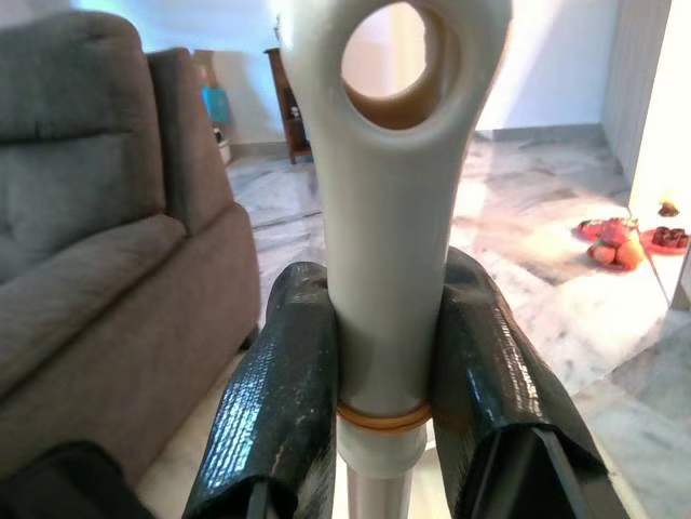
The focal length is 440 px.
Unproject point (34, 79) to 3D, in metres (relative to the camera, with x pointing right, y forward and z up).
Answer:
(-0.571, 0.797, 0.320)

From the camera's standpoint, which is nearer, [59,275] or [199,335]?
[59,275]

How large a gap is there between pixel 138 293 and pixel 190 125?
37.0cm

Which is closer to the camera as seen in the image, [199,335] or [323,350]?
[323,350]

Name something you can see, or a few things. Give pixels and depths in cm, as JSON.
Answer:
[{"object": "brown fabric sofa", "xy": [97, 250], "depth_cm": 79.5}, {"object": "smooth looped handle", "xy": [390, 162], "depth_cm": 6.0}]

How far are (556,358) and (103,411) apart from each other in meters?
1.005

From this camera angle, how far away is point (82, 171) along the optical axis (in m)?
0.826

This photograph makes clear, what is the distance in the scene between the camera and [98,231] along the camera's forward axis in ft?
2.782

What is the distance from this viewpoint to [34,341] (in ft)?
2.467

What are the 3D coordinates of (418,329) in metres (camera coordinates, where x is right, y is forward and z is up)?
(0.012, 0.078, -0.013)

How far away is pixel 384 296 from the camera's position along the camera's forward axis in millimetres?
72

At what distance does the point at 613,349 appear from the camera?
42.51 inches

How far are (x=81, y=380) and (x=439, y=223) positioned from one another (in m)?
0.885

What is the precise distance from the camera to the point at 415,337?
0.257 ft

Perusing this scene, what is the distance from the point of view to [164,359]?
2.853ft

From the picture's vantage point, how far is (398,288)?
0.071 metres

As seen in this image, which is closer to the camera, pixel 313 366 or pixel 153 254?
pixel 313 366

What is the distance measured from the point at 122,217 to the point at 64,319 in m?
0.212
